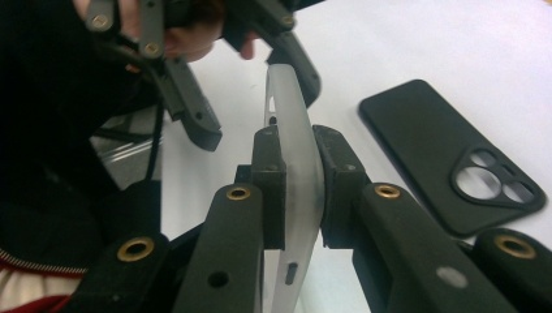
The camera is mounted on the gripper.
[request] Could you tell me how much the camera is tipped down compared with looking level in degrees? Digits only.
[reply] 51
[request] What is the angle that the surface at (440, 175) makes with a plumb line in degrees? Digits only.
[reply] 90
